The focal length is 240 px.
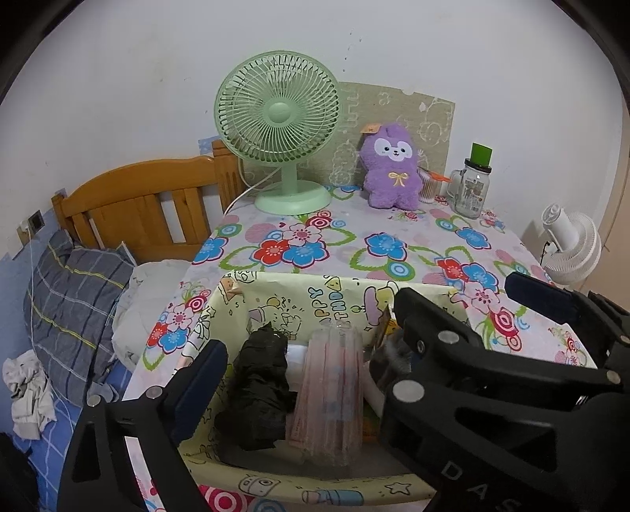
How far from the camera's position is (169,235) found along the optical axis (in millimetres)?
708

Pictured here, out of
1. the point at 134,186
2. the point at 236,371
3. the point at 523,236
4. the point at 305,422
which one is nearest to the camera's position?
the point at 305,422

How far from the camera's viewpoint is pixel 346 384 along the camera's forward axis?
0.158 m

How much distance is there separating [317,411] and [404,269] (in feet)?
0.871

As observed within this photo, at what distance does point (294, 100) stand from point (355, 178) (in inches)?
13.19

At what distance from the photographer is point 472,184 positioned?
1.502ft

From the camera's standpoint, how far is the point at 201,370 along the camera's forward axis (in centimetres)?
8.3

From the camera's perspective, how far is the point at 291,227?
1.455ft

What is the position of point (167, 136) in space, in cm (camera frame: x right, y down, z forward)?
(-41.9, -39.0, 50.0)

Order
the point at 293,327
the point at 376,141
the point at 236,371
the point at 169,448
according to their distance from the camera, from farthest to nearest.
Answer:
the point at 376,141 > the point at 293,327 > the point at 236,371 > the point at 169,448

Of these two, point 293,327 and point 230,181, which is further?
point 230,181

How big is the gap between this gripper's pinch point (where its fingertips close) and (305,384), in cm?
5.4

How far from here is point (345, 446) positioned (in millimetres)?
128

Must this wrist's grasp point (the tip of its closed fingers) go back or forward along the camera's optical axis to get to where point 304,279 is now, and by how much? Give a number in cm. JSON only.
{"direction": "forward", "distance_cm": 5.5}

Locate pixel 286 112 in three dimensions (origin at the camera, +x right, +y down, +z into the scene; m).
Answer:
(-0.048, -0.252, 0.312)

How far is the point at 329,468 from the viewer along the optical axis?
0.149m

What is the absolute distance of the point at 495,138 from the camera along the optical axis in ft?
1.574

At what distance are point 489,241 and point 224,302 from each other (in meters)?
0.519

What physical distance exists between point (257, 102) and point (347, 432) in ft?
1.392

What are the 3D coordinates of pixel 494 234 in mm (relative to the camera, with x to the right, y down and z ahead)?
(416, -96, 454)

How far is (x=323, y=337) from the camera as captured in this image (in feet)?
0.624

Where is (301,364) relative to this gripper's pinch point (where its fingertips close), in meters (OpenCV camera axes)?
(-0.014, 0.046, 0.077)

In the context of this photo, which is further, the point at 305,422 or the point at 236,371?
the point at 236,371

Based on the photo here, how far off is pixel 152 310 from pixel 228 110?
375mm

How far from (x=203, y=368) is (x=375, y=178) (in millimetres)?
503

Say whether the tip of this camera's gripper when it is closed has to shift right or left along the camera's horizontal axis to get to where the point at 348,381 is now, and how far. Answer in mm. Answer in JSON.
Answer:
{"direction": "right", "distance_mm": 22}

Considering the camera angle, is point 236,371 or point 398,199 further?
point 398,199
